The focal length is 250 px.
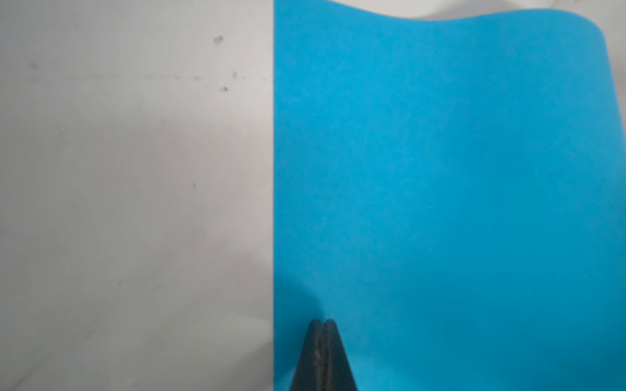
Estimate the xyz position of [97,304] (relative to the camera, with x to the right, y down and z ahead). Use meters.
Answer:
(-0.061, 0.029, 0.075)

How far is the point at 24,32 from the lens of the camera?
0.07m

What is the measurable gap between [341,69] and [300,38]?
0.02 meters

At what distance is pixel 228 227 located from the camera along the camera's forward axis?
3.36 inches

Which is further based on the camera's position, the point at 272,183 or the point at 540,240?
the point at 540,240

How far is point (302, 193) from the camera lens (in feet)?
0.30

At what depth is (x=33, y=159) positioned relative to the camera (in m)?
0.07

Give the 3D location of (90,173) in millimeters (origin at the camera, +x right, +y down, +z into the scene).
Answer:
(-61, -6, 72)

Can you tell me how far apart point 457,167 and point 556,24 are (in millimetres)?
95

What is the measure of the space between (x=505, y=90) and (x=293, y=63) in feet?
0.33

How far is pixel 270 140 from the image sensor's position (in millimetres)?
87

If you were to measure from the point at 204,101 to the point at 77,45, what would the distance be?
3.2 centimetres

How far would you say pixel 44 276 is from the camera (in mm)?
70

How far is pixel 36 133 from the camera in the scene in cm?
6.7

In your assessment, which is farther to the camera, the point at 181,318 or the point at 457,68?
the point at 457,68

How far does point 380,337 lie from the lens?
4.12 inches

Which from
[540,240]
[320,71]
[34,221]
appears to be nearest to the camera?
[34,221]

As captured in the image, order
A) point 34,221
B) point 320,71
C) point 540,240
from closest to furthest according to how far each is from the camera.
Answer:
point 34,221 < point 320,71 < point 540,240

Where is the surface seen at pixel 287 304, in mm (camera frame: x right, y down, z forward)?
(-9, 37, 94)

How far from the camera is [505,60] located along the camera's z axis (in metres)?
0.12

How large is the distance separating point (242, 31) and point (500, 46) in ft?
0.38

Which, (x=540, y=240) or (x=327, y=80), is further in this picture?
(x=540, y=240)

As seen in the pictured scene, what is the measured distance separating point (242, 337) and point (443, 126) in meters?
0.11
